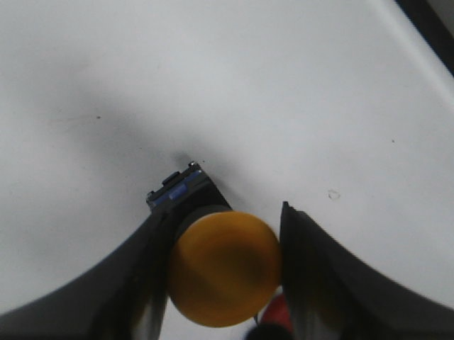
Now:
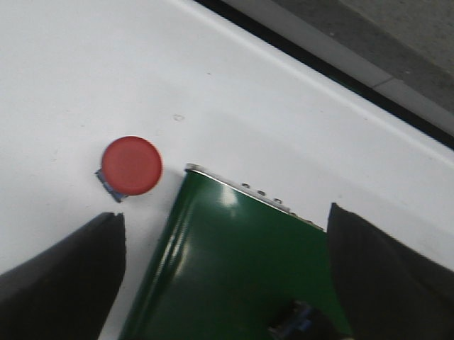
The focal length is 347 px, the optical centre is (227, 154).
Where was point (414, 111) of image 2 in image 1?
out of view
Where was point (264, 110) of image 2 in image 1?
[439, 208]
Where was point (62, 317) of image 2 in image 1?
on the gripper
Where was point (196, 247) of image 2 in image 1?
out of view
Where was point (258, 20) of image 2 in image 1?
out of view
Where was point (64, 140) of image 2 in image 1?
hidden
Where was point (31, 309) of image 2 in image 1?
on the gripper
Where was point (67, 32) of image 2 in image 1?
[230, 45]
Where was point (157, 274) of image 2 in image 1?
out of view
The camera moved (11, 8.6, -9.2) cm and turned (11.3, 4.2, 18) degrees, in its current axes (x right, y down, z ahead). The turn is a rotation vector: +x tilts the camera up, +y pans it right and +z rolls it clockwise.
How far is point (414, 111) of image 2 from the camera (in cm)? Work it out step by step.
In image 1: out of view, so can't triangulate
Estimated depth: about 39.7 cm
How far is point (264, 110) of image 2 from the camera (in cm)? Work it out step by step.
In image 1: (439, 208)
Lens distortion: small
With the camera's turn undone = (439, 208) rotated by (-11.3, -4.2, -18) degrees = (428, 211)
Parallax in x = 428 - 264 = 164 px
Pixels from centre = 428 - 227 = 201 px
Depth = (focal length * move right - pixels from centre * move ahead) / parallax = (347 * 11 - 201 * (-9.2)) / 164 = (3817 - (-1849.2)) / 164 = 5666.2 / 164 = 34.5 cm
